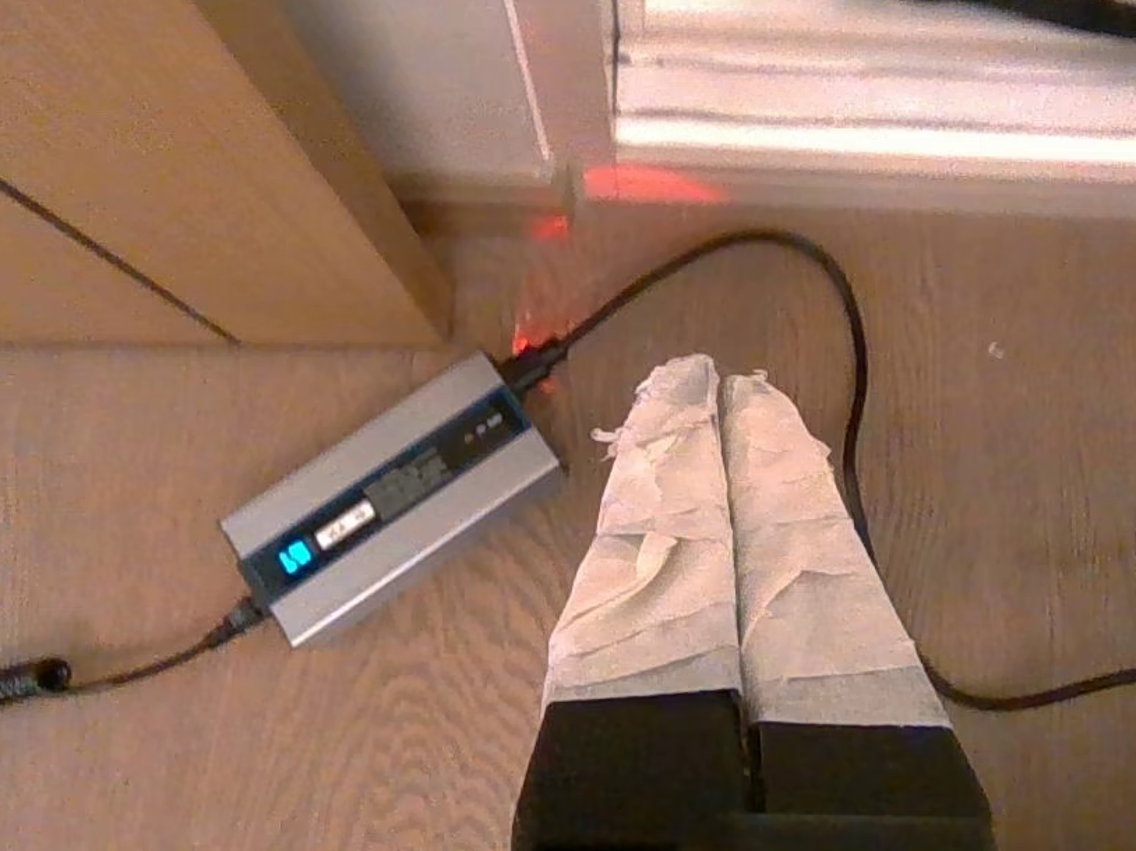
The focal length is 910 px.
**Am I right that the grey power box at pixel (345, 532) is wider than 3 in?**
Yes.

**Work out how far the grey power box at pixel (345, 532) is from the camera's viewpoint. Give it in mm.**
~595 mm.

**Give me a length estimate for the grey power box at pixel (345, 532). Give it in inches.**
~8.3 in.

